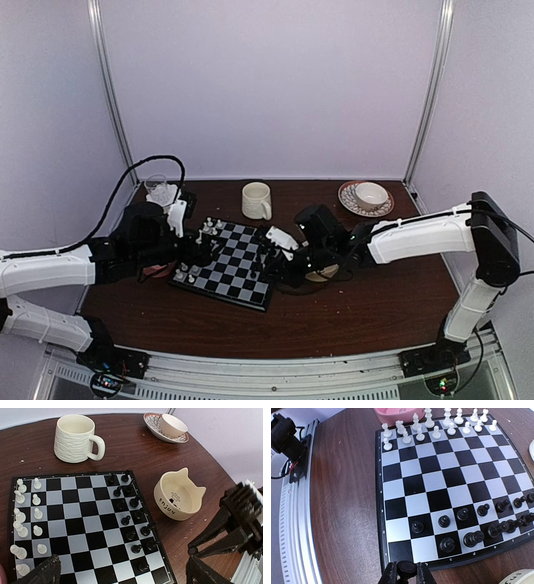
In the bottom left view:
The arm's lateral step to align the jaws with the cream cat-eared bowl at (x=179, y=495) is 149mm right.
The cream cat-eared bowl at (x=179, y=495) has a depth from the camera of 388mm.
